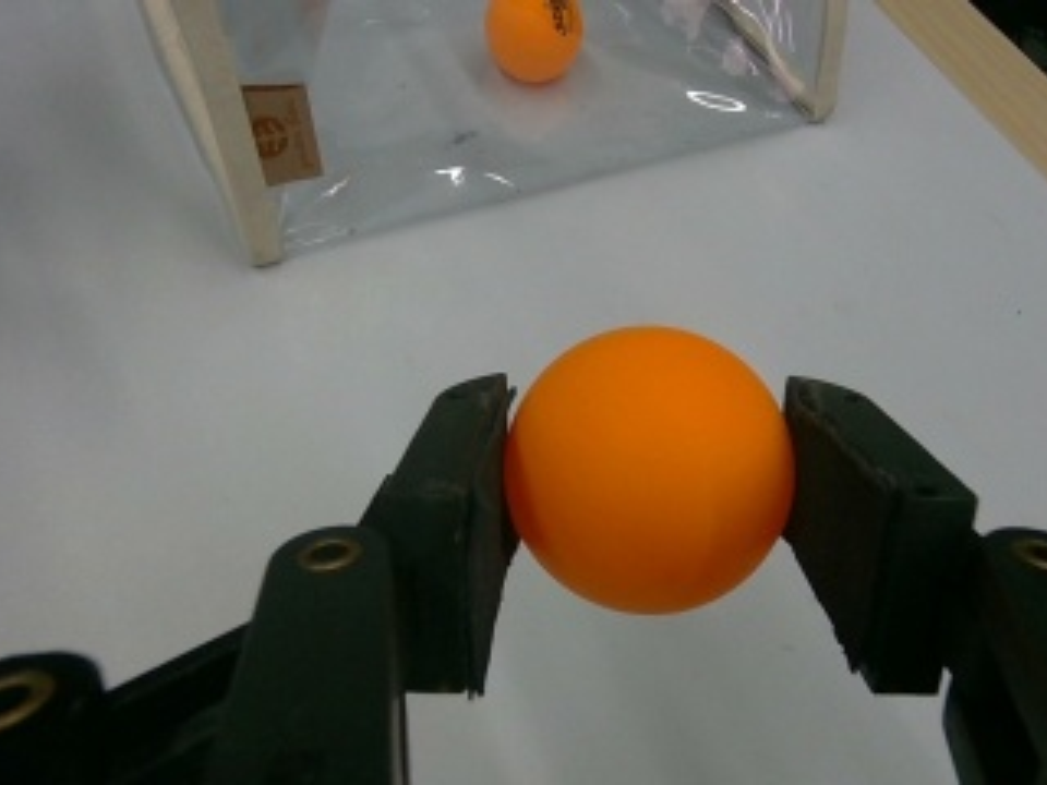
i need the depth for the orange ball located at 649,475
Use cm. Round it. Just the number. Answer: 7
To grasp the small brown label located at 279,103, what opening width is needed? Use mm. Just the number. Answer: 17
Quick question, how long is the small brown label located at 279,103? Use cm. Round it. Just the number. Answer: 3
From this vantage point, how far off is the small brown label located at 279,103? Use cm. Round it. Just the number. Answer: 21
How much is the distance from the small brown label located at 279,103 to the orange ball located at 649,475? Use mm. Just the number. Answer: 192
